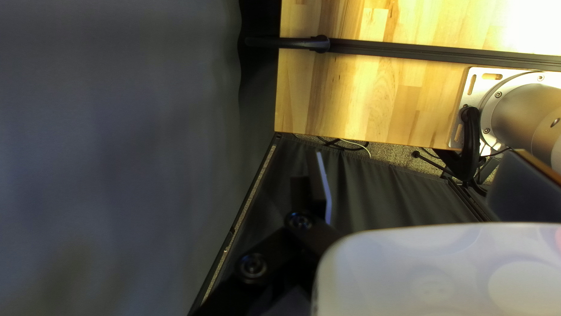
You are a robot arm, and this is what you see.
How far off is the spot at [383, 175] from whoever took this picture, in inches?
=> 44.4
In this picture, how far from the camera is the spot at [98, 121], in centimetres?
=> 29.1
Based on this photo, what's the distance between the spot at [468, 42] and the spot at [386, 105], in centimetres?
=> 13.8
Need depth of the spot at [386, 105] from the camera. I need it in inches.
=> 19.5
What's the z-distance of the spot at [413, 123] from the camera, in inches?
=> 19.7
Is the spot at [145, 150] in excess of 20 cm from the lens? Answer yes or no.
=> yes
